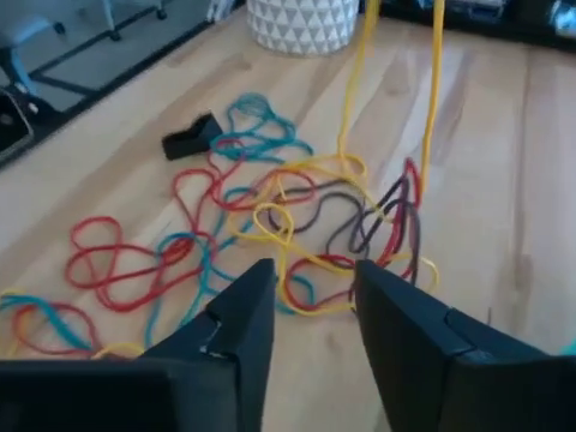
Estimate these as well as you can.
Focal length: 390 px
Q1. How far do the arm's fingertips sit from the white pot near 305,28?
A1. 0.376 m

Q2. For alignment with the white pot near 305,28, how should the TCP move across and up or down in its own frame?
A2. 0.009 m right, 0.095 m up

